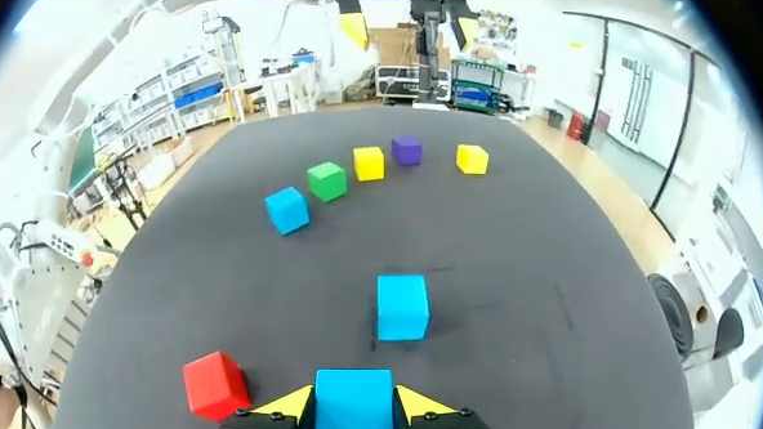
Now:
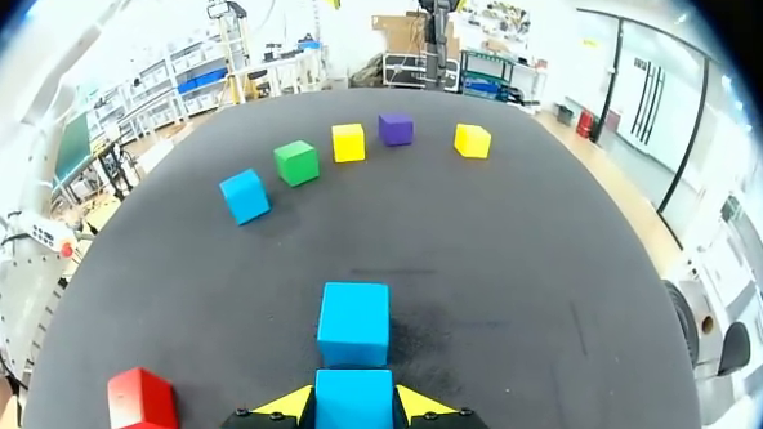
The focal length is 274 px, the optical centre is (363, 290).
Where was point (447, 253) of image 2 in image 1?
[458, 255]
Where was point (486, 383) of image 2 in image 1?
[497, 351]
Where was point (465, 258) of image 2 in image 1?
[473, 259]
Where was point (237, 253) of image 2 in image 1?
[283, 259]
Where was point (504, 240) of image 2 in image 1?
[502, 243]
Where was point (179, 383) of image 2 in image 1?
[243, 368]
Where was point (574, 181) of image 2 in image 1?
[561, 189]
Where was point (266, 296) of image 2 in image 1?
[316, 293]
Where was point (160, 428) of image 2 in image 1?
[233, 406]
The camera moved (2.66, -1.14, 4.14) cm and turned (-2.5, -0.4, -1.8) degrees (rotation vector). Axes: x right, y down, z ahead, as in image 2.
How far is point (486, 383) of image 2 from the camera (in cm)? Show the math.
Match in image 1: (497, 351)
Lens distortion: too large to triangulate
Depth ≈ 12.5 cm
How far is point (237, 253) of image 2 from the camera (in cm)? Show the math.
Match in image 1: (283, 259)
Lens distortion: too large to triangulate
Depth ≈ 18.3 cm
